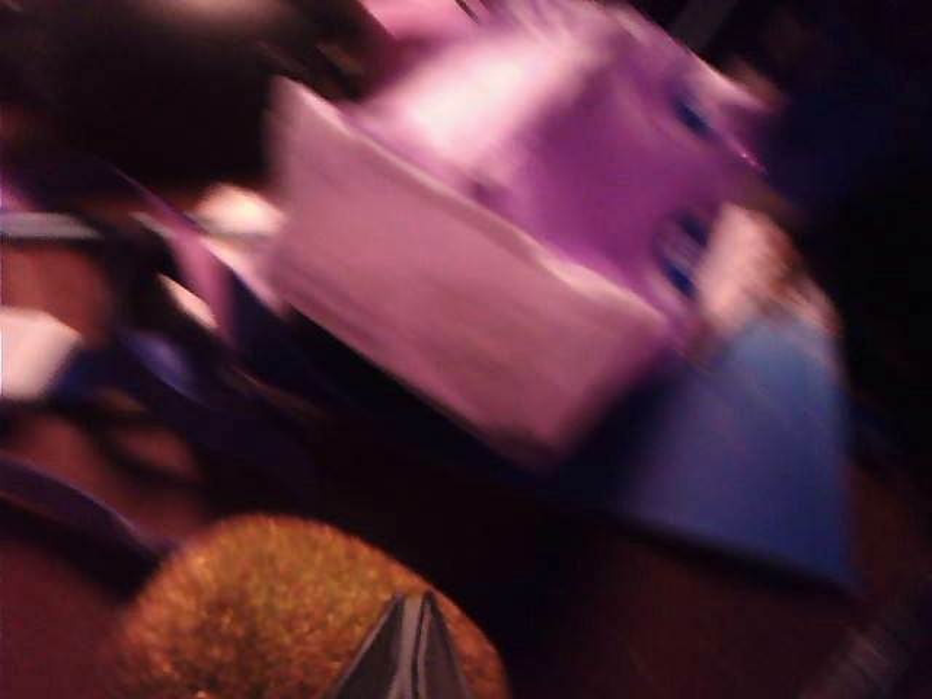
To line up with the kiwi @ (284, 613), the gripper must shift left.
In the gripper's frame, the kiwi @ (284, 613) sits relative to its pointing line, up or down, at 1.7 centimetres down.
The approach depth from the fingertips to the kiwi @ (284, 613) is about 1.1 centimetres.
